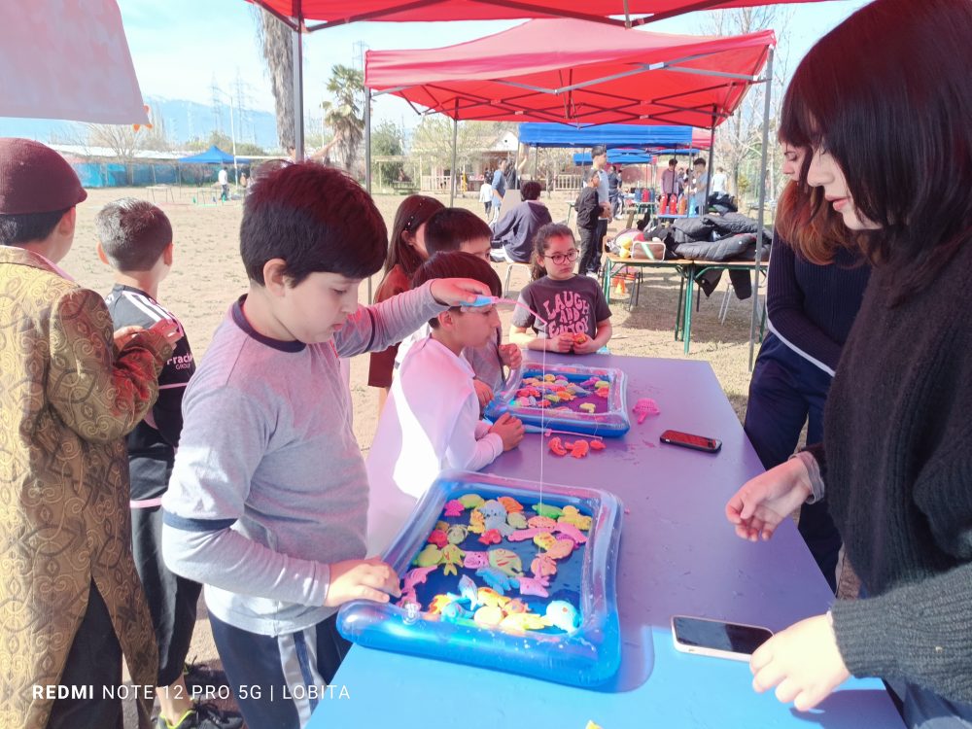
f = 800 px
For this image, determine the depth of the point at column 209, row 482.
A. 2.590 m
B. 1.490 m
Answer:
B. 1.490 m
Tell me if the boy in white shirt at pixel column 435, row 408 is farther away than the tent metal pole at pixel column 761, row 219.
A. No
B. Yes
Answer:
A. No
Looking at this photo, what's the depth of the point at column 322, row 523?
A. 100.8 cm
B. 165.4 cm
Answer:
B. 165.4 cm
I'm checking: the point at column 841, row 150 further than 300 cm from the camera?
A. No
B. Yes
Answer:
A. No
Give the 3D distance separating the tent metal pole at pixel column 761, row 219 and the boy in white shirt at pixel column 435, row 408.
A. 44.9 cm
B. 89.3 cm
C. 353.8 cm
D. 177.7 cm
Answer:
C. 353.8 cm
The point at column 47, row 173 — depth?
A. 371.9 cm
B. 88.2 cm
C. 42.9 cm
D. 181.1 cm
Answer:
D. 181.1 cm
